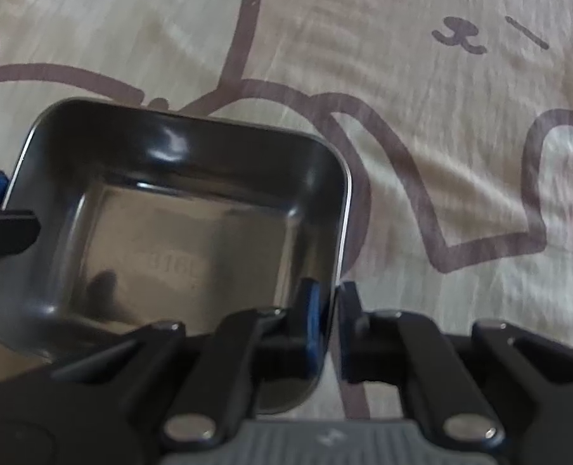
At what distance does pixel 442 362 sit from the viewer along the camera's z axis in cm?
7.6

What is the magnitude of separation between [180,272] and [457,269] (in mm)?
131

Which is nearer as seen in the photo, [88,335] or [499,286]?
[88,335]

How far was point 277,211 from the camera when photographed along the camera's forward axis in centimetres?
20.5

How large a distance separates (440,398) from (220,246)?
0.148m

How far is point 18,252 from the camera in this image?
6.21 inches

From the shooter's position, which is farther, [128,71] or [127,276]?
[128,71]

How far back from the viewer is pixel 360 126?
0.242 m

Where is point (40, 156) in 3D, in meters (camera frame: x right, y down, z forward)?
(-0.099, -0.028, 0.168)

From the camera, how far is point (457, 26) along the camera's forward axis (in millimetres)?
268

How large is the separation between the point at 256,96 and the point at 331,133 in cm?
4.5

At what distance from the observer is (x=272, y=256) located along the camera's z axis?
0.658ft

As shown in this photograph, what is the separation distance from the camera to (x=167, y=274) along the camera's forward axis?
19.8 centimetres

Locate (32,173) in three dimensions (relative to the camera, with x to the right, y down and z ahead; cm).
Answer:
(-10.1, -2.1, 16.6)

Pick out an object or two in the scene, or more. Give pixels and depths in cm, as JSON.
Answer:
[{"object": "tabletop", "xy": [393, 19], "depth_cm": 26.5}, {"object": "square metal tray", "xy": [165, 222], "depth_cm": 20.3}]

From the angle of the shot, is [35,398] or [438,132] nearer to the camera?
[35,398]

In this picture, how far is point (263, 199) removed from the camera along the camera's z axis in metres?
0.204

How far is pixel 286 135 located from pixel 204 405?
125mm
